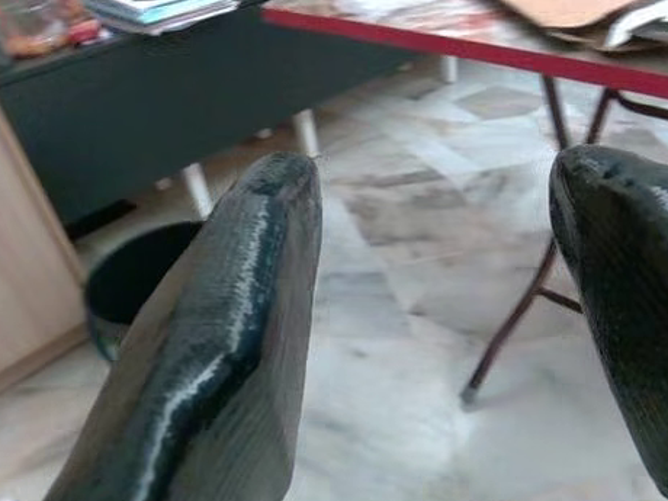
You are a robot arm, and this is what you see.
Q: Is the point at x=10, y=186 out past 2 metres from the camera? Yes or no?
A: No.
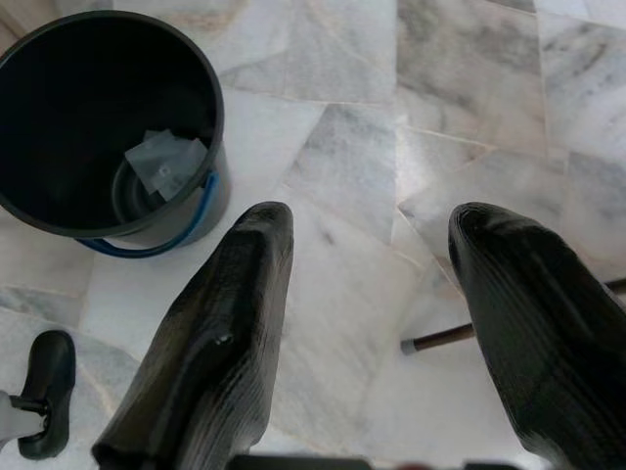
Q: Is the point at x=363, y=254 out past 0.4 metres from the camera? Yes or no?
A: Yes.
